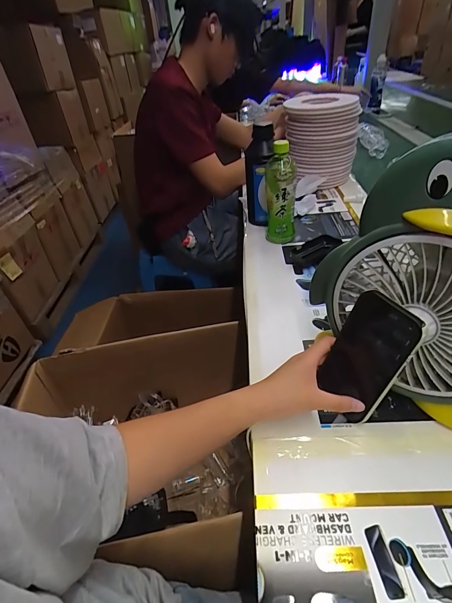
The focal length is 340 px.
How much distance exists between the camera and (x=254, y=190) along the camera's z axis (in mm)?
774

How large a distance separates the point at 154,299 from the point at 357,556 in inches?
42.29

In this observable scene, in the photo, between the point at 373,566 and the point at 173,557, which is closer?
the point at 373,566

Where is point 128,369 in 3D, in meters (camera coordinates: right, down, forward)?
(-0.222, 0.156, 0.770)

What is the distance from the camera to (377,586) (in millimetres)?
284

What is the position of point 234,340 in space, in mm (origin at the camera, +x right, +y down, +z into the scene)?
(18, 88, 762)

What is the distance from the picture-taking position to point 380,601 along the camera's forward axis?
27.7cm

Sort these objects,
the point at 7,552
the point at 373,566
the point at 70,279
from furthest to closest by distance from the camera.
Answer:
1. the point at 70,279
2. the point at 373,566
3. the point at 7,552

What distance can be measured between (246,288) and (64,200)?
1.939 meters

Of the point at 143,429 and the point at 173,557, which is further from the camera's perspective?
the point at 173,557

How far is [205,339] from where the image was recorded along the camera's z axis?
0.762m

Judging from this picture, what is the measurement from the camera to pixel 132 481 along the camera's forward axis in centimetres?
36.9

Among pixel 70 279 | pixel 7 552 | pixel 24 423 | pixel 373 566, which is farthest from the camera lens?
pixel 70 279

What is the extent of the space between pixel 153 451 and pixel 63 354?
44.3cm

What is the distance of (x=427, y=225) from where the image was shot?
1.022 ft

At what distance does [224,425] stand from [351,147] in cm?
82.6

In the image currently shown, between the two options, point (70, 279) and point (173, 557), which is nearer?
point (173, 557)

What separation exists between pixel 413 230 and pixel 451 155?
0.069m

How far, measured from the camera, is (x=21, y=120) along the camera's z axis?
1.719 m

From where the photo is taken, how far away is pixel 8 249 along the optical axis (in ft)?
4.975

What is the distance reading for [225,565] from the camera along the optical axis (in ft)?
1.444

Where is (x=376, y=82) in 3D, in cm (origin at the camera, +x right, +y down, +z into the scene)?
(67.8, -98.7, 151.8)

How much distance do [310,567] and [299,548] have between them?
0.052 feet
